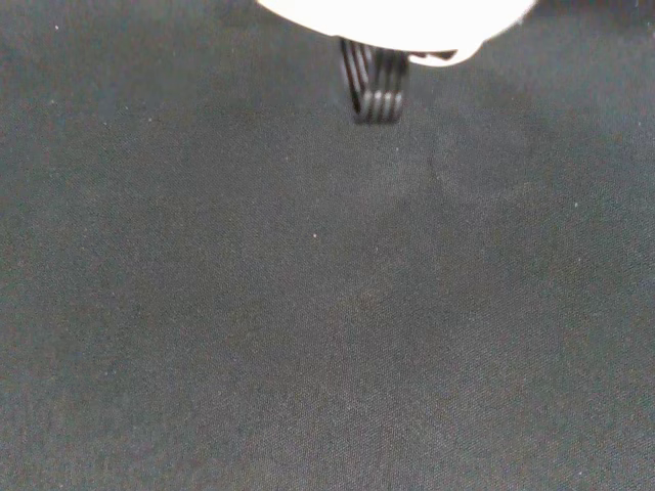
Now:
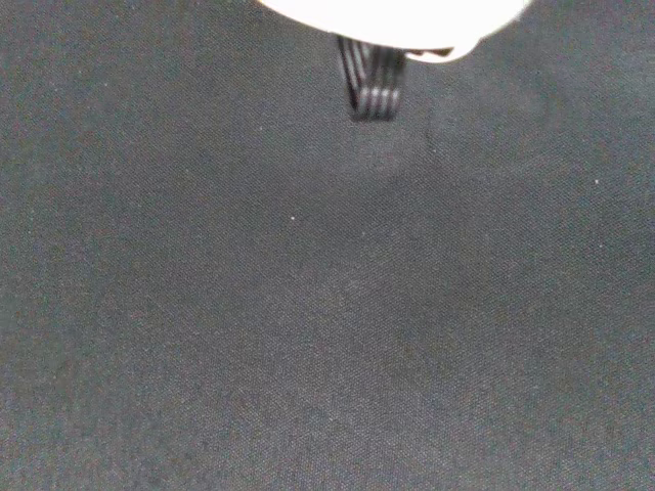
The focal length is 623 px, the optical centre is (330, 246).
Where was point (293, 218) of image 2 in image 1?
[315, 235]
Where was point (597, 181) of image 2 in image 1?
[576, 204]
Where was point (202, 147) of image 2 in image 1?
[235, 174]
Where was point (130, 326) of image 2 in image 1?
[173, 329]
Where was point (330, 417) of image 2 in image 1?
[348, 407]
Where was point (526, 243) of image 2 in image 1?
[516, 257]
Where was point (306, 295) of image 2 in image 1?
[327, 301]
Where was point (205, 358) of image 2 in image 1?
[239, 357]
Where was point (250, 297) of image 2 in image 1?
[278, 303]
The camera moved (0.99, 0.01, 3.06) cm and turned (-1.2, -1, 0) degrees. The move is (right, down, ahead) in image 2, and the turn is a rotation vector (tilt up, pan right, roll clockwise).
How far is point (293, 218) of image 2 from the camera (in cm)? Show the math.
Match in image 1: (315, 235)
Lens distortion: small
Without the rotation = (315, 235) rotated by (1.2, 1, 0) degrees = (326, 222)
Disparity in x = 326 - 293 = 33 px
Pixels from centre = 326 - 330 = -4 px
Depth = (focal length * move right - pixels from centre * move ahead) / disparity = (623 * 0.99 - (-4) * 3.06) / 33 = (616.77 - (-12.24)) / 33 = 629.01 / 33 = 19.1 cm
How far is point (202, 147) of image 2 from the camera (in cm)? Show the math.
Match in image 1: (235, 174)
Lens distortion: small
Without the rotation = (235, 174) rotated by (1.2, 1, 0) degrees = (246, 161)
Disparity in x = 246 - 202 = 44 px
Pixels from centre = 246 - 330 = -84 px
Depth = (focal length * move right - pixels from centre * move ahead) / disparity = (623 * 0.99 - (-84) * 3.06) / 44 = (616.77 - (-257.04)) / 44 = 873.81 / 44 = 19.9 cm
